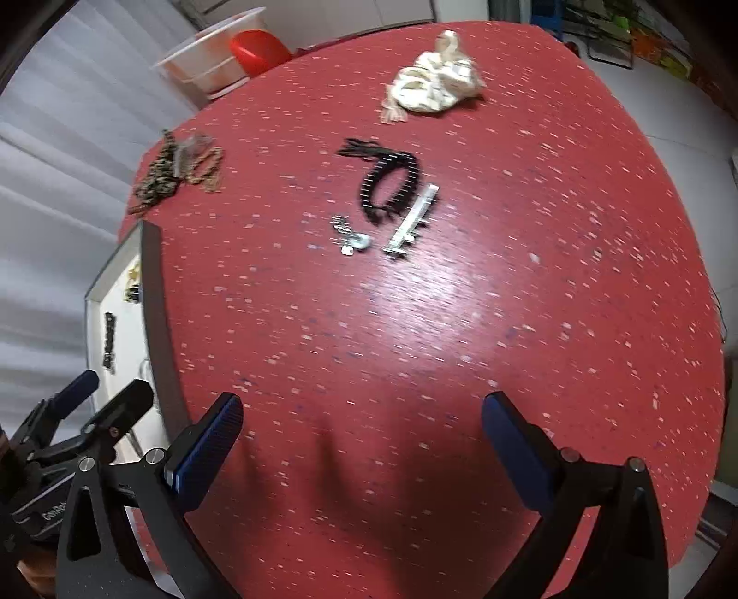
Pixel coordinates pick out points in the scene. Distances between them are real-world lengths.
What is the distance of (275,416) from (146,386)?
0.101 meters

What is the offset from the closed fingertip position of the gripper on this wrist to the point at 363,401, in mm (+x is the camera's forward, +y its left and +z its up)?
(52, 0, -20)

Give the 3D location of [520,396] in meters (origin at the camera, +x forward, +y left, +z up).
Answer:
(0.152, -0.100, -0.051)

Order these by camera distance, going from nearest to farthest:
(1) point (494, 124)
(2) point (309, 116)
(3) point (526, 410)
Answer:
(3) point (526, 410), (1) point (494, 124), (2) point (309, 116)

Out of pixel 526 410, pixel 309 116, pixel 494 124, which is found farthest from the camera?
pixel 309 116

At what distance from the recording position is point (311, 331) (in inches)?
7.86

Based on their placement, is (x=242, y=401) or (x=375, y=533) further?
(x=242, y=401)

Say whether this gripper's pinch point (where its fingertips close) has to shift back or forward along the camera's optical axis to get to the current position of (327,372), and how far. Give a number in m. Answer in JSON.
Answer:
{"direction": "forward", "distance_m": 0.062}

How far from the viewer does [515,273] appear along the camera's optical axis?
165 mm

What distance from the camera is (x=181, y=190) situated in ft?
0.958

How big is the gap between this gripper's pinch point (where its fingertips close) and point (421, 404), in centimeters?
5.8

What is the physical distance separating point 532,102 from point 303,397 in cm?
33.5

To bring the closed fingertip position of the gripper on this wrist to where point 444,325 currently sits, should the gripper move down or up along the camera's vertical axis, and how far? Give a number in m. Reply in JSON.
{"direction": "up", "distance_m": 0.030}

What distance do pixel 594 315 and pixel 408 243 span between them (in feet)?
0.463

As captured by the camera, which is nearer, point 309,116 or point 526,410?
point 526,410

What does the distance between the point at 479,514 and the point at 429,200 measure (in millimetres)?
219

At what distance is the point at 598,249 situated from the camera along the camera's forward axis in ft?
0.482

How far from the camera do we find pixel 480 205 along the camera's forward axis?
17.9cm

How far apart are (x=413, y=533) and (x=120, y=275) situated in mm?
474

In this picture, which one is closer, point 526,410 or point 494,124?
point 526,410

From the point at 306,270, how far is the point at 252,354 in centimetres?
7.9

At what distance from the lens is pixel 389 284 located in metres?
0.189

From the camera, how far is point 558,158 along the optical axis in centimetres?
16.4

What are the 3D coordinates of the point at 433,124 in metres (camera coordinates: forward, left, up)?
(0.201, -0.063, 0.166)

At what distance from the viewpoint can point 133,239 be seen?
0.906 ft

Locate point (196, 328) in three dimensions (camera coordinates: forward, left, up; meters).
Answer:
(0.237, 0.156, -0.013)

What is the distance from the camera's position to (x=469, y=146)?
188mm
